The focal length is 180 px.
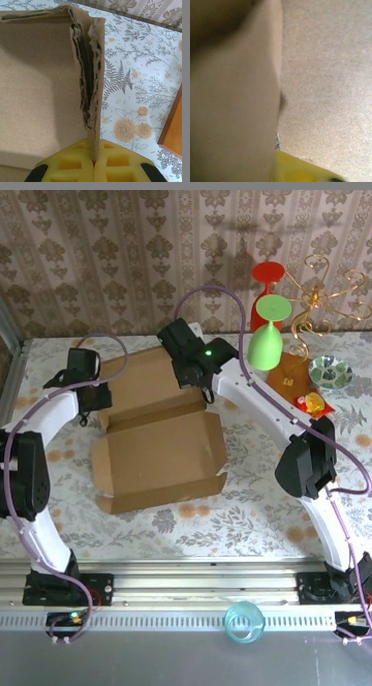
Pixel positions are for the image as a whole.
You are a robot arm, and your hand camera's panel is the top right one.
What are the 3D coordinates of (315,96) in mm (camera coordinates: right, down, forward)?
(34, 6, 189)

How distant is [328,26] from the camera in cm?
20.3

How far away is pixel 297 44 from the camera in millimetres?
196

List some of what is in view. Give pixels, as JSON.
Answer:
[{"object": "paper box", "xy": [219, 120]}]

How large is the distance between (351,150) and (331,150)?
0.067 ft

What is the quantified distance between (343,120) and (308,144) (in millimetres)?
42

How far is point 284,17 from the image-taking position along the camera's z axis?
197 millimetres

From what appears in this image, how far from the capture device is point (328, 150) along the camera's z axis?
18.3 cm

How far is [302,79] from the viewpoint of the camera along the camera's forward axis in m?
0.191

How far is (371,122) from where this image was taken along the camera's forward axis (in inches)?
7.55

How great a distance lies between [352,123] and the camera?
189mm

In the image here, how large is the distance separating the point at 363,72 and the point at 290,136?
0.334 feet

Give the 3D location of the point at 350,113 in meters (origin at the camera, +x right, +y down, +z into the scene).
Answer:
(0.070, 0.023, 0.191)

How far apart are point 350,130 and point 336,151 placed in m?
0.026

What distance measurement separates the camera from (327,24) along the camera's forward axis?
0.203 m

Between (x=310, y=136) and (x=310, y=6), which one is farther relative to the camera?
(x=310, y=6)
